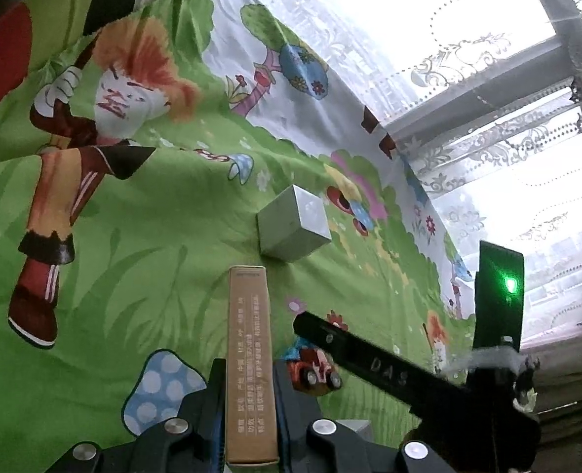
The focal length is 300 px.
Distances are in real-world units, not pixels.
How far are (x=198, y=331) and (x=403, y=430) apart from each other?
11.28 inches

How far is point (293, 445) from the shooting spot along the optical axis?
0.216 feet

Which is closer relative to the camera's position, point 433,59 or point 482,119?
point 433,59

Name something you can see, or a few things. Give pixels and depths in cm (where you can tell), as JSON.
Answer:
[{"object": "tan box", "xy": [250, 366], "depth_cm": 8.9}, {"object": "car", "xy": [314, 374]}]

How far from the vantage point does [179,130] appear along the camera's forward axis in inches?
8.94

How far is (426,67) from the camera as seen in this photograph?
42.3 cm

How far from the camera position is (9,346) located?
70 mm

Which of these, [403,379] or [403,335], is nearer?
[403,379]

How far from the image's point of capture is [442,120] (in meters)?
0.484

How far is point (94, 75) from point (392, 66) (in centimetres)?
44.5

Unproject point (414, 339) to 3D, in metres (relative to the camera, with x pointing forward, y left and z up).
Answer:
(0.401, -0.185, -0.141)

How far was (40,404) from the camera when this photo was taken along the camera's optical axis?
0.241 ft

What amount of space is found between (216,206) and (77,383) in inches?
5.80

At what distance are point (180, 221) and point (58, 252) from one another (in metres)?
0.085

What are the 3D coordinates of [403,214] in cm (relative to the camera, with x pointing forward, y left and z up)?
(53.5, -20.8, 4.5)

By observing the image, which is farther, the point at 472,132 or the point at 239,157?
the point at 472,132

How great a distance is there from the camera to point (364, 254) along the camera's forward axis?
375 millimetres

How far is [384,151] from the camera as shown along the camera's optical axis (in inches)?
19.94
